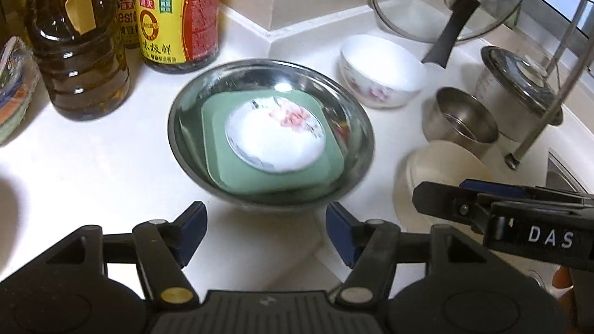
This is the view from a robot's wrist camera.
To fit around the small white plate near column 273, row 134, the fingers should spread 103 mm.
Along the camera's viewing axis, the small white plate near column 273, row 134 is 334 mm out.
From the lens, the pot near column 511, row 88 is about 353 mm away.
